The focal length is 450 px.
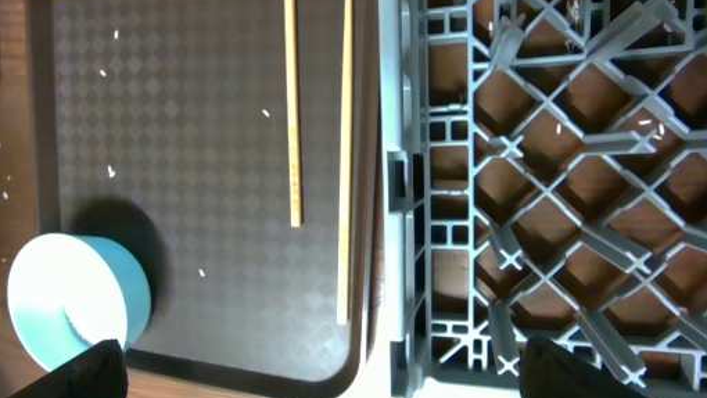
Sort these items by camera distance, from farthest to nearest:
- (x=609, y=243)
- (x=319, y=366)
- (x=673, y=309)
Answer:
(x=319, y=366) > (x=673, y=309) > (x=609, y=243)

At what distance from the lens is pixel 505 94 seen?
0.295 meters

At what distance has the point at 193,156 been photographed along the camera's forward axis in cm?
35.0

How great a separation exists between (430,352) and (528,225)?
10.7 cm

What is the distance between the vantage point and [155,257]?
367mm

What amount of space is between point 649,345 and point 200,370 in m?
0.323

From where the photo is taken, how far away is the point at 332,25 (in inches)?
12.37

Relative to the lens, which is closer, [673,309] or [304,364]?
[673,309]

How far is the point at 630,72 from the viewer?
275mm

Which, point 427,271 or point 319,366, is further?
point 319,366

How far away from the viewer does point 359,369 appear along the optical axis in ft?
1.080

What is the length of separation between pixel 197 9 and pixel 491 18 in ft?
0.697

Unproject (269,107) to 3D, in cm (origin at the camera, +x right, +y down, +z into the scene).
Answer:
(-6.2, -6.7, 33.1)

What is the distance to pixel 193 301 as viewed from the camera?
36.2cm

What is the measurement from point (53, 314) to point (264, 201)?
225mm

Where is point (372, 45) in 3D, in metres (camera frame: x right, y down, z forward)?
(0.012, -0.103, 0.306)

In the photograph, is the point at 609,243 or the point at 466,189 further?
the point at 466,189

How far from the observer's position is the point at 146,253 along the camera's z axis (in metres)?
0.369

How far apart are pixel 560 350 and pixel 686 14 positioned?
0.833ft

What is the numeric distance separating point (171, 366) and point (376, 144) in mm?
256

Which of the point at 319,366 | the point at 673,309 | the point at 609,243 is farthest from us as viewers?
the point at 319,366

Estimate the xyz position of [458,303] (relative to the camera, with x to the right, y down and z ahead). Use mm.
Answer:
(72, 72, 312)

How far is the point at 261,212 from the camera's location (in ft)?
1.117
